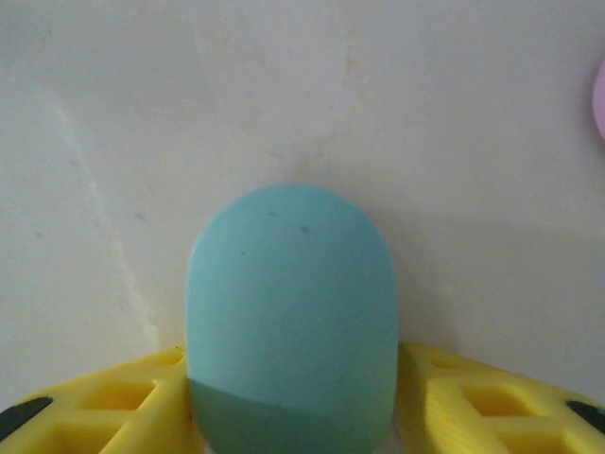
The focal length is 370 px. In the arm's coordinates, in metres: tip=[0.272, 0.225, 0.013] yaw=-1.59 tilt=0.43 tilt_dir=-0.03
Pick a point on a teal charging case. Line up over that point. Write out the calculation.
Teal charging case: pixel (291, 322)
Where the gripper would land: (306, 359)
Error right in the image ≈ -0.003 m
Error up in the image ≈ 0.017 m
Image right, in the arm's axes = (cos(yaw), sin(yaw)) = (cos(-1.59), sin(-1.59)) = (-0.019, -1.000)
Image up, in the arm's axes = (-sin(yaw), cos(yaw)) = (1.000, -0.019)
Move = error right × image right + error up × image up = -0.003 × (-0.019, -1.000) + 0.017 × (1.000, -0.019) = (0.017, 0.003) m
Target = tip + move = (0.272, 0.225) + (0.017, 0.003) = (0.289, 0.228) m
Length of the move = √(0.017² + 0.003²) = 0.017 m
Lined up to begin with (within 0.02 m)? 0.017 < 0.02, so yes
